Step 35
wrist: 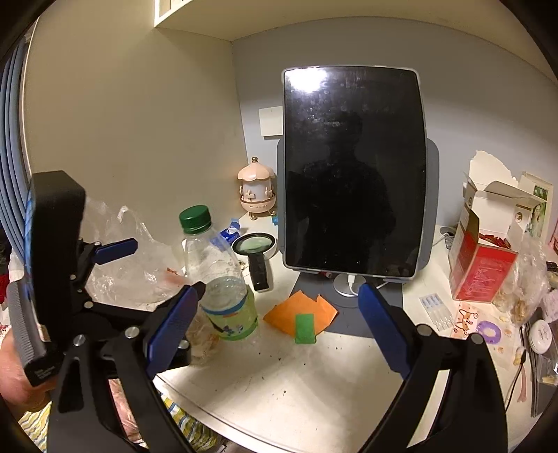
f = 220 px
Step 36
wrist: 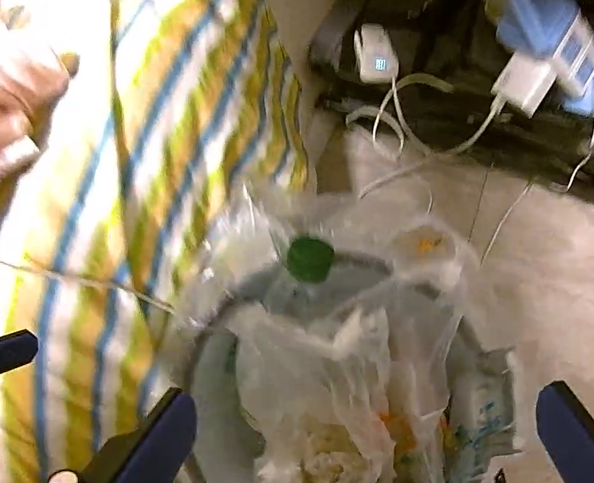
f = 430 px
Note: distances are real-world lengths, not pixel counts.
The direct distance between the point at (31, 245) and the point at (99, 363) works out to eleven centimetres.
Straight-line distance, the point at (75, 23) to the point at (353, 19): forty-three centimetres.
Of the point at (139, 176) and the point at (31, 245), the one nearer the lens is the point at (31, 245).
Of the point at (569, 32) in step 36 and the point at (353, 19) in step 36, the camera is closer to the point at (569, 32) in step 36.
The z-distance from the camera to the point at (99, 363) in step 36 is thirty-one centimetres.
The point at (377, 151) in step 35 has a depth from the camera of twenty-six centimetres.
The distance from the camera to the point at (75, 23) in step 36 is thirty-one centimetres.
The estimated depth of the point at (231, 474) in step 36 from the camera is thirty centimetres.
